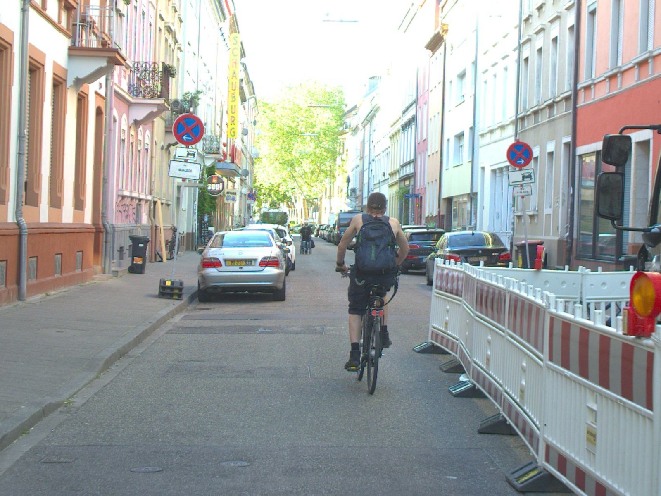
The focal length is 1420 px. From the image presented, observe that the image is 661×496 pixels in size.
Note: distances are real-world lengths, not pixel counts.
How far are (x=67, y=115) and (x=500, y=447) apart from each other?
17652 millimetres

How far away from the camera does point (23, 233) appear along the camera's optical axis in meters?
20.9

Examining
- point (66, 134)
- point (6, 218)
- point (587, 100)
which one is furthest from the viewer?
point (587, 100)

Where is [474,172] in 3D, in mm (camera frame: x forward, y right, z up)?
(61744, 6268, 3260)

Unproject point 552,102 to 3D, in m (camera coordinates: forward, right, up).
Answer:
(44.88, 7.01, 4.56)

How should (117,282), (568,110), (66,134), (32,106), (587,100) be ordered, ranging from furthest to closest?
(568,110) → (587,100) → (117,282) → (66,134) → (32,106)

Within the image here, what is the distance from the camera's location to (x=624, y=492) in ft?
21.7

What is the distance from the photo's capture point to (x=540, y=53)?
4676 cm

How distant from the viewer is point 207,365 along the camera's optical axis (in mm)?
14761

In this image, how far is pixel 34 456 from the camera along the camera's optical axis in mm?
8991

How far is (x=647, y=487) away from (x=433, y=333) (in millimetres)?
13604

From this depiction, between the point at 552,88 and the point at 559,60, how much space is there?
1.50 meters

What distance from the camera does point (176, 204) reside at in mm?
47730

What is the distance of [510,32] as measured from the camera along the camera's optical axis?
54.4 metres

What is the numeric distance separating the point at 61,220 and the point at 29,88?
383 centimetres

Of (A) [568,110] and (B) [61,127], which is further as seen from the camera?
(A) [568,110]

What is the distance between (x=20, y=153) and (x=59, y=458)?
12.7 m

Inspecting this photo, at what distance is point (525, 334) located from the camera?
9.75 metres

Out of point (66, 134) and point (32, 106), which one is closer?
point (32, 106)

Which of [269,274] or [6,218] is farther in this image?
[269,274]

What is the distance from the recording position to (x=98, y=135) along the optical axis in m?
29.0

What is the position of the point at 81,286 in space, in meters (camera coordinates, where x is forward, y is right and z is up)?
(26.37, -4.65, -0.71)

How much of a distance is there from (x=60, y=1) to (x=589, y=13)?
744 inches
